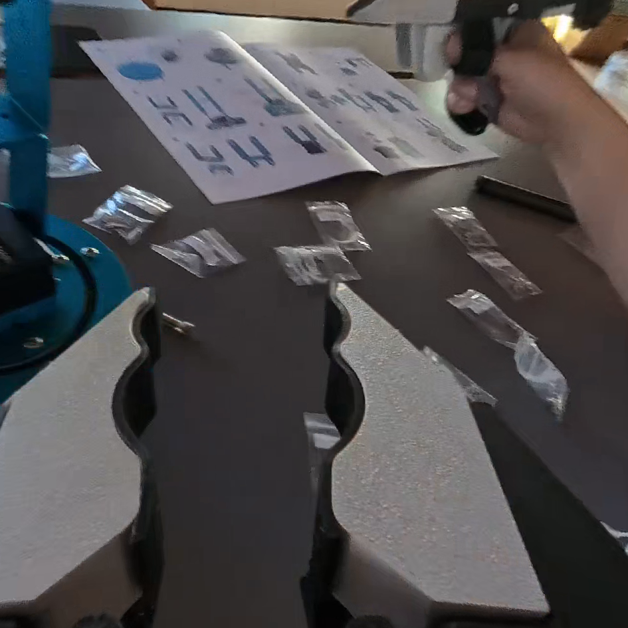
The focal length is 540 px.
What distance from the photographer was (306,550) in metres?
0.260

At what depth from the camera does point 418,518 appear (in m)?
0.074

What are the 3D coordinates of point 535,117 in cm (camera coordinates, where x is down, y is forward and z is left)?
(-14.1, 42.1, -15.5)

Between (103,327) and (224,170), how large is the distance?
0.388 metres

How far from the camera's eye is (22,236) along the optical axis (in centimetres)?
20.1

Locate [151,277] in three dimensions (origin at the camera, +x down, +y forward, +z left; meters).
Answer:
(-0.024, 0.352, 0.113)

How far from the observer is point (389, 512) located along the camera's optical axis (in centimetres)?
7.4

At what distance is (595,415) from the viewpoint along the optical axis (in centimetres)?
41.3

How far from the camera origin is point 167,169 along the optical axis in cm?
44.8

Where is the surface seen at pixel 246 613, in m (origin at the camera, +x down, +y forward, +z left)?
(0.134, 0.230, 0.032)

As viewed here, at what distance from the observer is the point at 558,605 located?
2.57 inches

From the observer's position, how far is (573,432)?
39.2cm

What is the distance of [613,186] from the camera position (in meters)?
0.401

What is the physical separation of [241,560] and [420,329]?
226 millimetres
